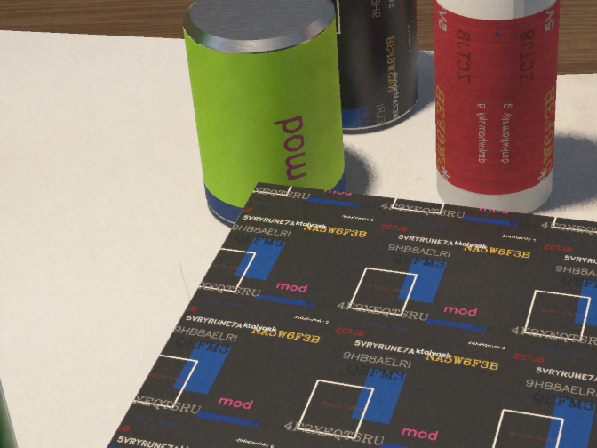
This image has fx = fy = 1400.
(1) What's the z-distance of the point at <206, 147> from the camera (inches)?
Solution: The point at <206, 147> sits about 27.5 inches away.
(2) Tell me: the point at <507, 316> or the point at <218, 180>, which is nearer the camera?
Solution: The point at <507, 316> is closest.
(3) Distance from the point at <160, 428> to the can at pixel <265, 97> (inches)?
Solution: They're about 7.5 inches apart.
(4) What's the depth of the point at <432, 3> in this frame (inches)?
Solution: Somewhere near 106.1 inches.
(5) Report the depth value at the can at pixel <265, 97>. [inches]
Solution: Looks like 26.0 inches.
